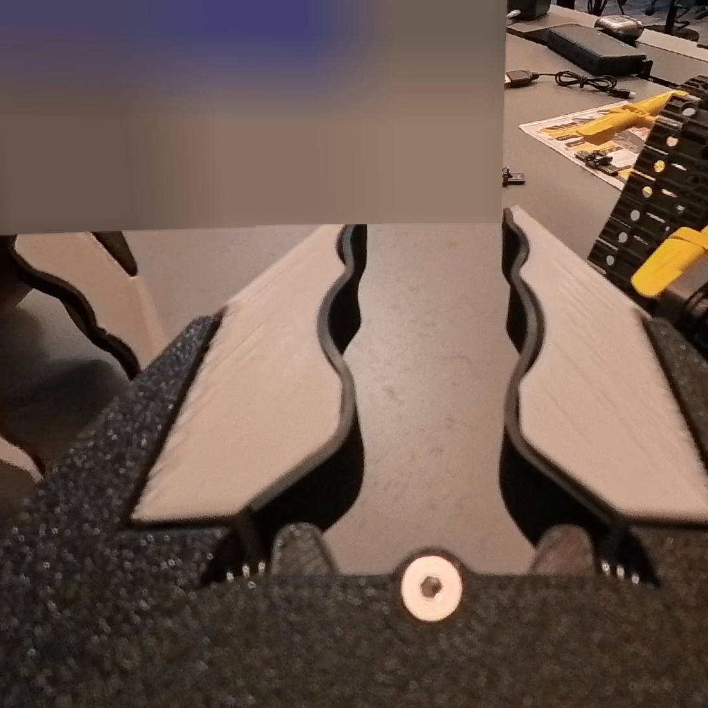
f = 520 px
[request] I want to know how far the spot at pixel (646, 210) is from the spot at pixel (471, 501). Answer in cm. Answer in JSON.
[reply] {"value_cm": 14.5}
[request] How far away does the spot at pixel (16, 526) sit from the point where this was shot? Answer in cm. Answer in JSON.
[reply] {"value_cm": 7.4}
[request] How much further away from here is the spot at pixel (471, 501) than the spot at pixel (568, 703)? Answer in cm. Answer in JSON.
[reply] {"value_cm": 14.8}
